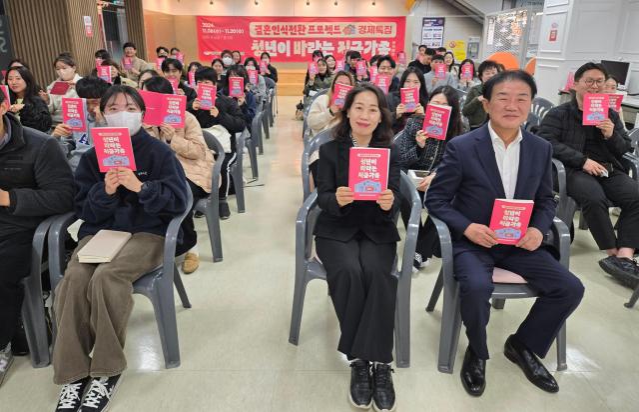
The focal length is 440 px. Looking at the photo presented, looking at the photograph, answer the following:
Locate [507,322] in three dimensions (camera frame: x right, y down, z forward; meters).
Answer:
(1.01, 0.62, 2.35)

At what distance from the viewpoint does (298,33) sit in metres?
12.1

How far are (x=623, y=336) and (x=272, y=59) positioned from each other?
1143cm

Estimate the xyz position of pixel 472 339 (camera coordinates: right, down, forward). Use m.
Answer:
(0.64, 0.56, 1.83)

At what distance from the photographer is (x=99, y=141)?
1718mm

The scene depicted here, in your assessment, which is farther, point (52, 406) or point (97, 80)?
point (97, 80)

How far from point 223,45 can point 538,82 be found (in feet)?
27.0

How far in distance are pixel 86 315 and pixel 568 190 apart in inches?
115

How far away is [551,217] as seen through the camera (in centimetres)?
194

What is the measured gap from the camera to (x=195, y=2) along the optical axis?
1274cm

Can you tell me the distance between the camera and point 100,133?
5.59 feet

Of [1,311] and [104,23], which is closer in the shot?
[1,311]

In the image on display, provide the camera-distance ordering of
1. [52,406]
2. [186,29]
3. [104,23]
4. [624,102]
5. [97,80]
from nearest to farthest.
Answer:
[52,406] < [97,80] < [624,102] < [104,23] < [186,29]

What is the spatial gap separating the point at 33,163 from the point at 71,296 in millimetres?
635

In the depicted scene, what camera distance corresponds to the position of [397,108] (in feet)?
11.0

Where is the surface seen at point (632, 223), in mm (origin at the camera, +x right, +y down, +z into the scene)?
(1985, 111, 2785)

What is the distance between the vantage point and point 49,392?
1809 millimetres

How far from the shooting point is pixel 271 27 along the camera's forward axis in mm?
12047

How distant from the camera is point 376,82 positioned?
436 cm

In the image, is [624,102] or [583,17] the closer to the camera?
[624,102]

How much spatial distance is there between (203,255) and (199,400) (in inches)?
54.2

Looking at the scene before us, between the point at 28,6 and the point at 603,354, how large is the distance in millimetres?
7606

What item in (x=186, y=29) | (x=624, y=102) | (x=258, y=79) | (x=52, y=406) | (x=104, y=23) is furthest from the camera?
(x=186, y=29)
